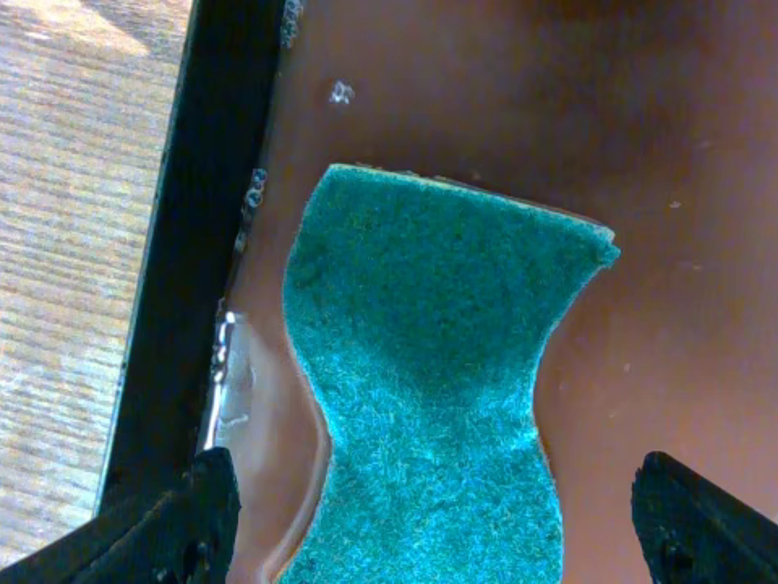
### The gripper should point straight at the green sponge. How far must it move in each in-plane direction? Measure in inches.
Move 0.0 inches right and 0.9 inches up to align with the green sponge.

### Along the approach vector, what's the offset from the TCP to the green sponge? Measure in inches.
The green sponge: 1.5 inches.

